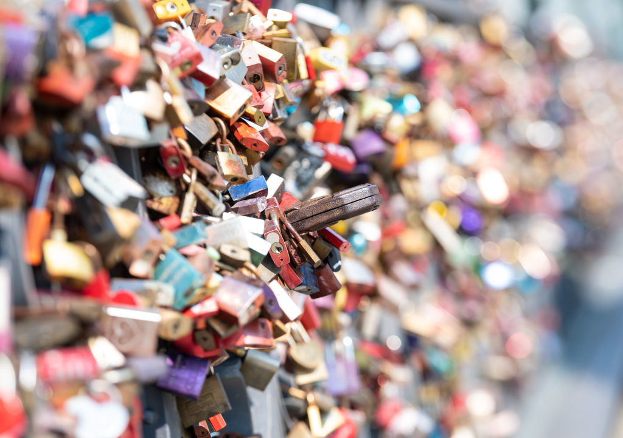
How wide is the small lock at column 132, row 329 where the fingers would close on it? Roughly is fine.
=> around 4 centimetres
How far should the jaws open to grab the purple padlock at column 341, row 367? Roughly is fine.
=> around 3 centimetres
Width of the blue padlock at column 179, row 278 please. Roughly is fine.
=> around 4 centimetres
